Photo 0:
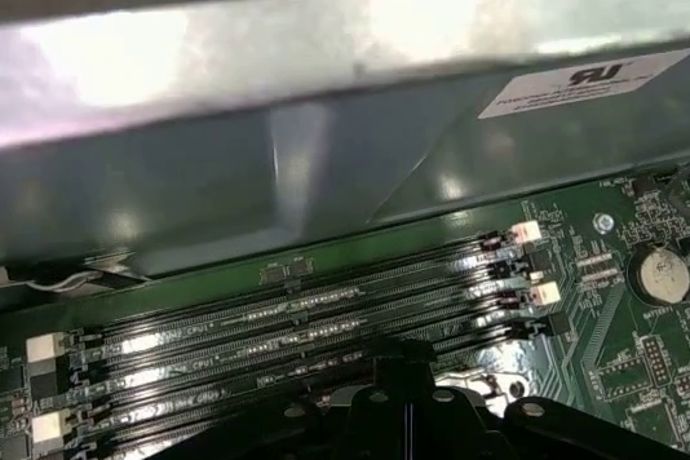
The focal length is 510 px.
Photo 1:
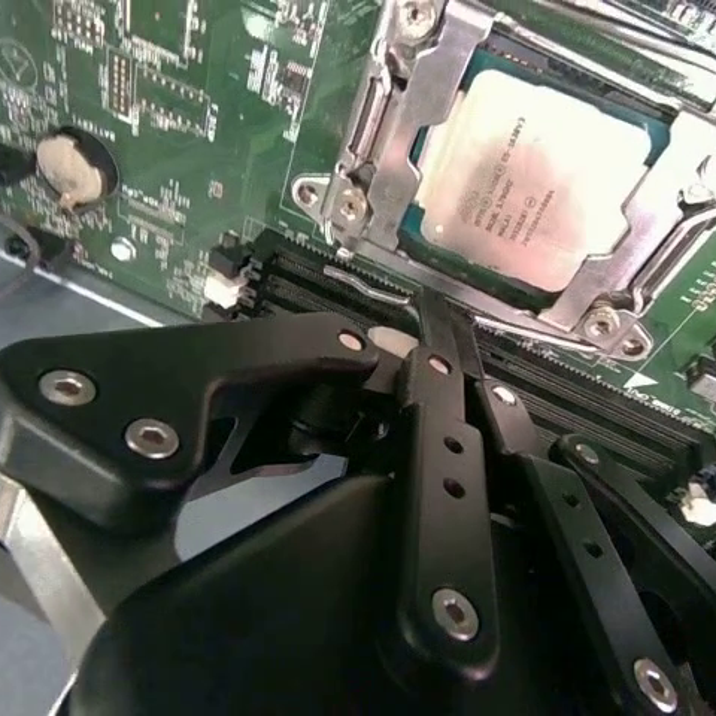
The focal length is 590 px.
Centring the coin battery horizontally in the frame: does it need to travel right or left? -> Right
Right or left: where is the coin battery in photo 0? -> Right
